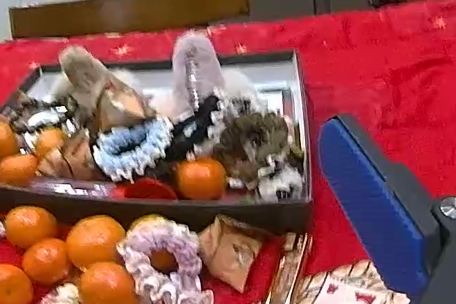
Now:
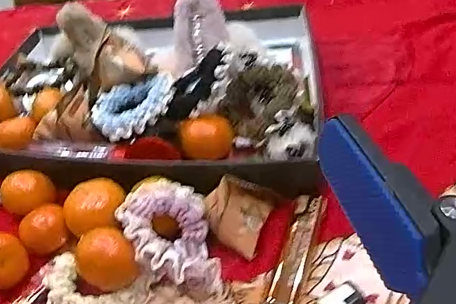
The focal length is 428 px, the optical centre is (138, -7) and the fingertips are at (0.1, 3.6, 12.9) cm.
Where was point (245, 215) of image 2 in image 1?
[237, 252]
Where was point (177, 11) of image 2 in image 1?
[175, 57]
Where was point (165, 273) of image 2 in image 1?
out of view
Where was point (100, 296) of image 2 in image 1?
out of view
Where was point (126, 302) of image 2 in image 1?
out of view
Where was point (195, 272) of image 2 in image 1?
[190, 303]
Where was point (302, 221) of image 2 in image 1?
[290, 257]
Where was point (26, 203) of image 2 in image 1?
[29, 236]
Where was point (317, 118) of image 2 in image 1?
[306, 161]
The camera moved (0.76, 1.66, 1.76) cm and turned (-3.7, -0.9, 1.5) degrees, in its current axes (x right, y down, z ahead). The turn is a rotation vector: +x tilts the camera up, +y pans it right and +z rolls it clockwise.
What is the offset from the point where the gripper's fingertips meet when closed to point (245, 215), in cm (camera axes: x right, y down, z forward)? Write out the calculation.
Same point in image 1: (237, 252)
Lens distortion: too large to triangulate
Estimated depth ≈ 22.1 cm
Right of the camera ≈ 6.3 cm
Down from the camera ≈ 13.0 cm
From the fingertips = (right, down, depth) − fingertips = (6.3, 13.0, 22.1) − (0.1, 3.6, 12.9) = (6.2, 9.4, 9.2) cm
Between the fingers? no
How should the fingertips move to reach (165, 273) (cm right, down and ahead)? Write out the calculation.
Same point in image 1: out of view, so can't triangulate
Estimated depth ≈ 21.7 cm
Right of the camera ≈ 1.6 cm
Down from the camera ≈ 16.9 cm
From the fingertips = (right, down, depth) − fingertips = (1.6, 16.9, 21.7) − (0.1, 3.6, 12.9) = (1.5, 13.3, 8.8) cm
Between the fingers? no
